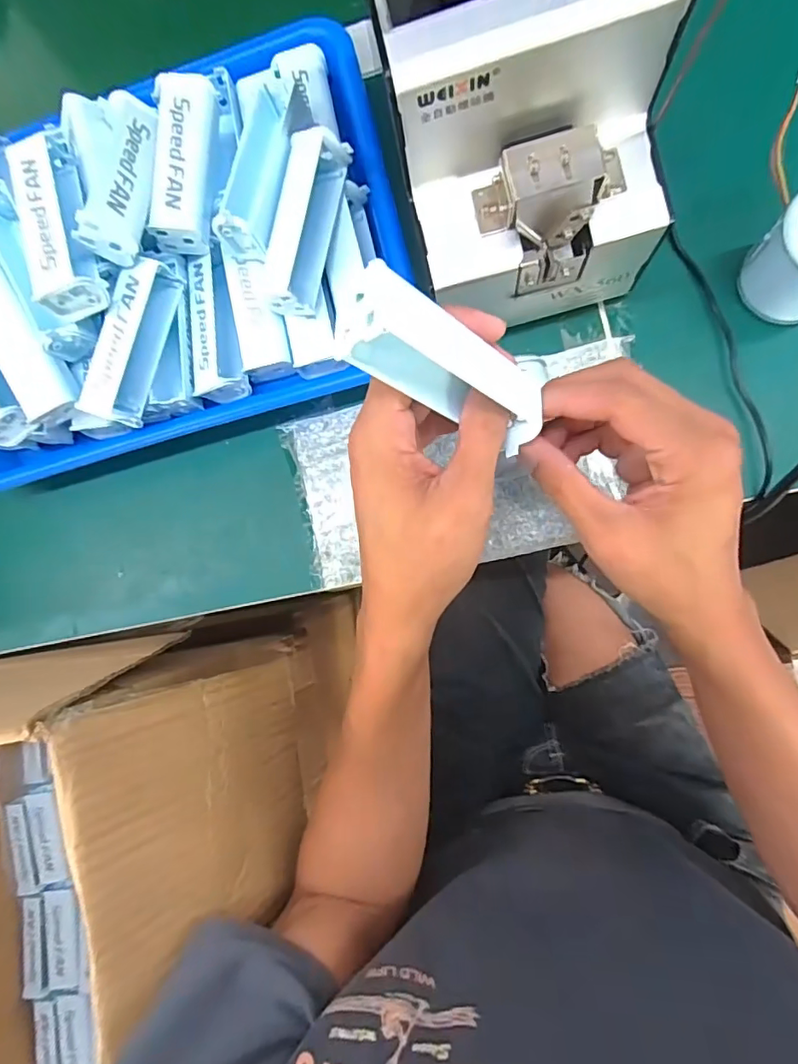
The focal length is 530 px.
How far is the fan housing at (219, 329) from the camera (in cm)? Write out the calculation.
Edges: (191, 257), (225, 404)
Actual span ≈ 10.1 cm
Span in pixels = sqrt((225 - 191)^2 + (404 - 257)^2) = 151 px
Distance from the camera = focal length * actual span / span in pixels = 530 * 10.1 / 151 = 35.5 cm
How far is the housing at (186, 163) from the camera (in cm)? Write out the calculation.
Edges: (188, 73), (178, 253)
Actual span ≈ 11.5 cm
Span in pixels = sqrt((188 - 178)^2 + (253 - 73)^2) = 180 px
Distance from the camera = focal length * actual span / span in pixels = 530 * 11.5 / 180 = 33.9 cm
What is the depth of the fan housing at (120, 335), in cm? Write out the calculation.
Edges: (155, 259), (102, 428)
Actual span ≈ 11.2 cm
Span in pixels = sqrt((155 - 102)^2 + (428 - 259)^2) = 177 px
Distance from the camera = focal length * actual span / span in pixels = 530 * 11.2 / 177 = 33.5 cm
